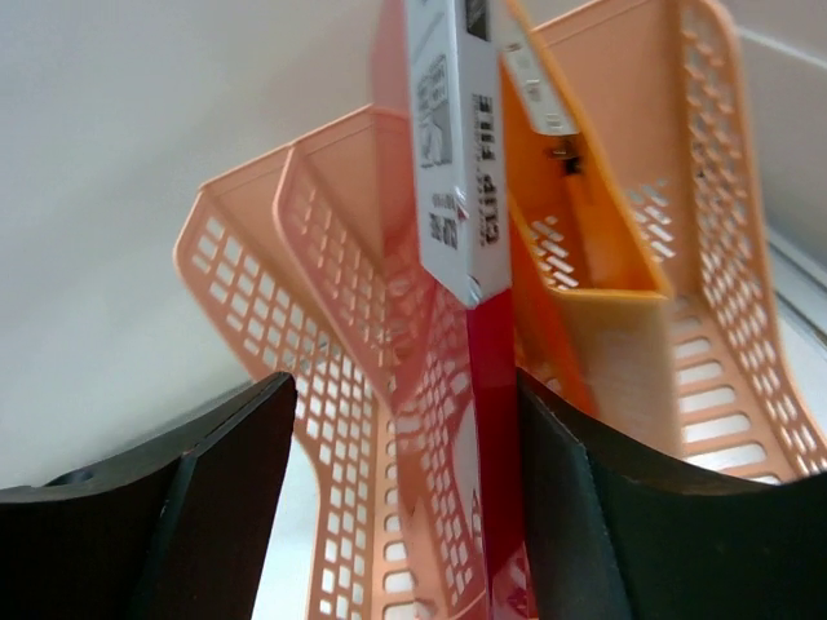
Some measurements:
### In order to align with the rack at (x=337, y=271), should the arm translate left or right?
Left

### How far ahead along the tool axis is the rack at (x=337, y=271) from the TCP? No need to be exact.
Roughly 6 in

